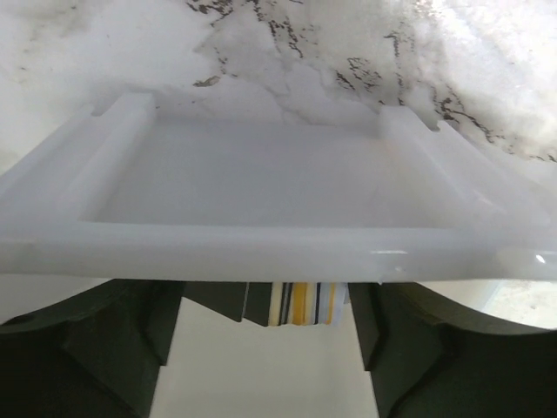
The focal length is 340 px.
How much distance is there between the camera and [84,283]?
0.174 meters

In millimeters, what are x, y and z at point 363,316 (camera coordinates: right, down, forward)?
(30, 38, 125)

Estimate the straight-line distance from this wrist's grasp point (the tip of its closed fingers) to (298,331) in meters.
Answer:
0.088

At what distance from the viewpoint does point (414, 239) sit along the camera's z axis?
0.072 meters

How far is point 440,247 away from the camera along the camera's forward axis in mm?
71

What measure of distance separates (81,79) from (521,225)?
0.139 meters

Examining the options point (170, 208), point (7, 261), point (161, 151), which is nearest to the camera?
point (7, 261)

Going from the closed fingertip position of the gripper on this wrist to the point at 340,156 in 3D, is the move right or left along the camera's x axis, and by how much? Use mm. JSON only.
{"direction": "right", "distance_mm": 27}

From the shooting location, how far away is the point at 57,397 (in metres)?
0.066

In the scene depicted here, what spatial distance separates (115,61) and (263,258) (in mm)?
90

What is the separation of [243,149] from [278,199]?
29 millimetres

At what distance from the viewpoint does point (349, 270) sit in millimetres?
71

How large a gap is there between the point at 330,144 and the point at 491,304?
0.160 meters

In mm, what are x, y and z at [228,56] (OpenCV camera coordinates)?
(-18, -52, 113)

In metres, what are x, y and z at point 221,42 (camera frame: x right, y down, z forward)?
(-0.020, -0.056, 0.111)

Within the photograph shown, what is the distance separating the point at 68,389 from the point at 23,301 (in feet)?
0.476

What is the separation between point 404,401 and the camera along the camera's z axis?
0.273 ft

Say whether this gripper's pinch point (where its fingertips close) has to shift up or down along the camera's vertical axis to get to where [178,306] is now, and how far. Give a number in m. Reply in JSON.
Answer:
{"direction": "down", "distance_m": 0.019}

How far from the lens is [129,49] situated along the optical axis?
11.1 centimetres

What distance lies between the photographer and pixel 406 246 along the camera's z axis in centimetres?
7.1

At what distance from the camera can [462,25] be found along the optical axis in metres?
0.110

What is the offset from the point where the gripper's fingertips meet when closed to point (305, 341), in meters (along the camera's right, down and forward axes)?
(0.023, 0.065, 0.073)

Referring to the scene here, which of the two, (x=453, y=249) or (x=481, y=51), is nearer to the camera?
(x=453, y=249)

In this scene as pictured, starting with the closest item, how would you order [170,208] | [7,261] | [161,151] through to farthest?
1. [7,261]
2. [170,208]
3. [161,151]

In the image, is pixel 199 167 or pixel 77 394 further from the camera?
pixel 199 167

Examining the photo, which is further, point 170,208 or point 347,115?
point 347,115

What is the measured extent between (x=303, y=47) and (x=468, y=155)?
63mm
